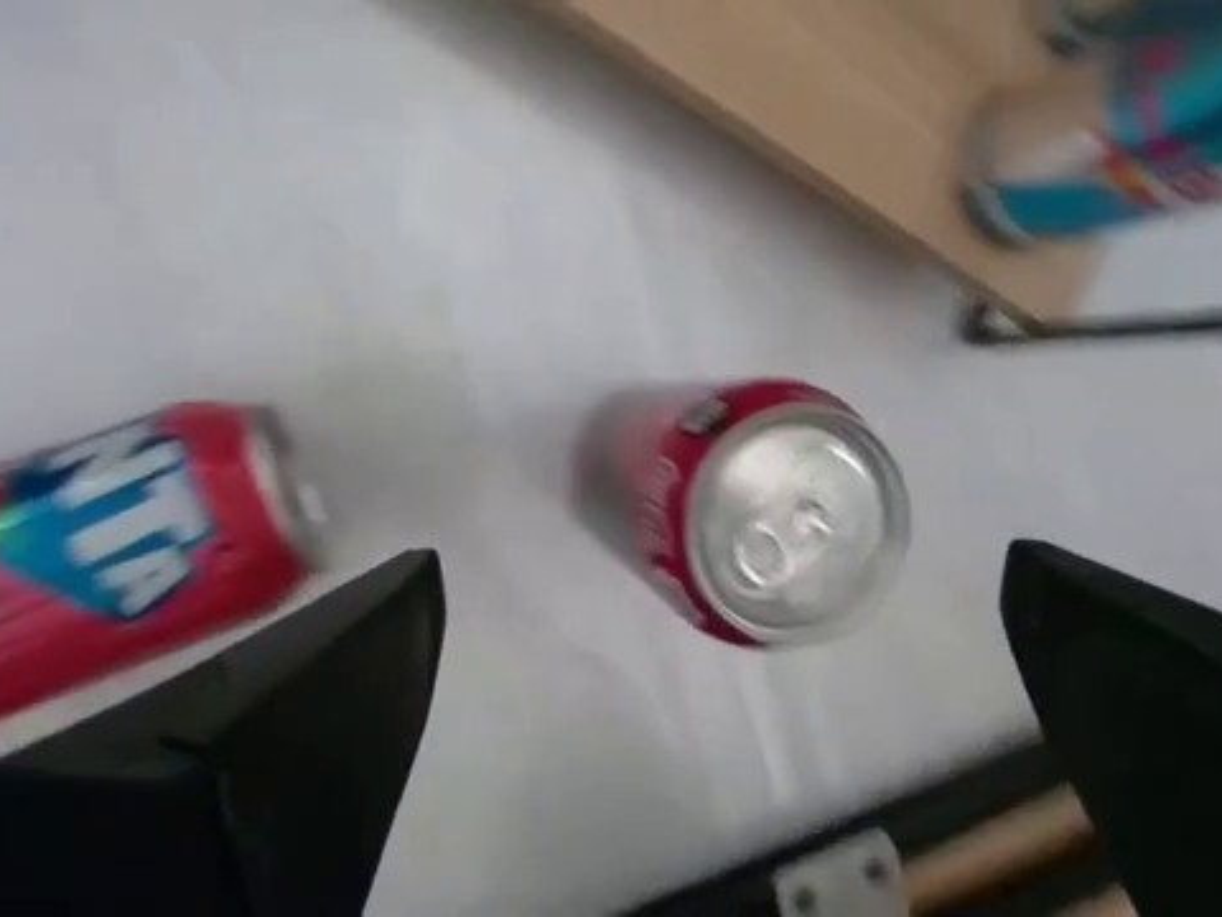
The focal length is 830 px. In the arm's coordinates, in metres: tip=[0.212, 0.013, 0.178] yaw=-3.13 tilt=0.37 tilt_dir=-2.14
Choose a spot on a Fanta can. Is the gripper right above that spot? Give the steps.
Fanta can: at (72, 574)
Where the gripper would land: (557, 482)
Offset right in the picture: about -0.127 m
Offset up in the picture: about -0.016 m
Picture right, in the arm's axes = (cos(yaw), sin(yaw)) = (cos(-3.13), sin(-3.13)) = (-1.000, -0.012)
Picture up, in the arm's axes = (-sin(yaw), cos(yaw)) = (0.012, -1.000)
Move = offset right * picture right + offset up * picture up = -0.127 * (-1.000, -0.012) + (-0.016) * (0.012, -1.000) = (0.127, 0.018) m
Target = tip + move = (0.212, 0.013) + (0.127, 0.018) = (0.339, 0.031) m
Distance to move = sqrt(0.127^2 + 0.018^2) = 0.128 m
Lined up (within 0.02 m)? 0.128 >= 0.02, so no
